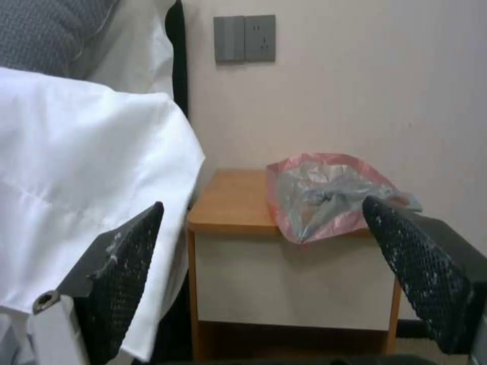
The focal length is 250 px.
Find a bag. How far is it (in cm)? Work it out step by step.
Location: (325, 195)
Opposite edges: (271, 208), (384, 176)
Size in the image = √((384 - 271)² + (208 - 176)²) = 117 px
Actual size ≈ 24.0 cm
Depth = focal length · actual size / size in the image = 250 · 24.0 / 117 = 51.3 cm
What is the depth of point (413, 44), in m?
0.65
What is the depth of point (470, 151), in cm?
71.0
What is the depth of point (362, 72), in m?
0.67
